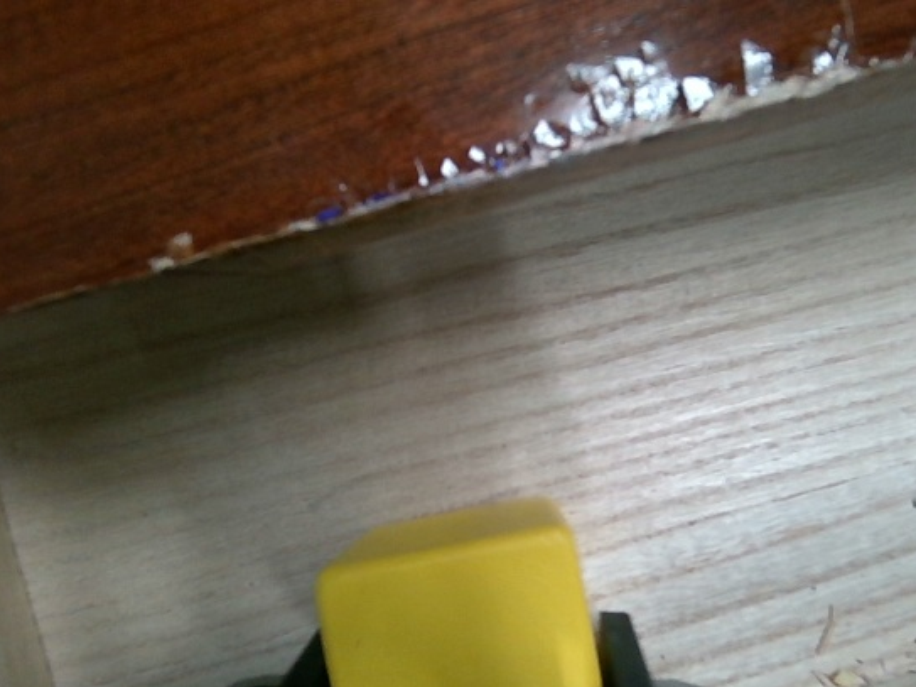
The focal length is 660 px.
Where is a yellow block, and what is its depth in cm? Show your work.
Location: (459, 642)
Endpoints: (333, 686), (593, 635)
Apparent size = √((593 − 333)² + (686 − 635)²) = 265 px
Real size ≈ 4.8 cm
Depth = focal length × real size ÷ apparent size = 660 × 4.8 ÷ 265 = 12.0 cm
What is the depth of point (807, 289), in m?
0.173
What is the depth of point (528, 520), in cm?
13.3
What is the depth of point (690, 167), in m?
0.172
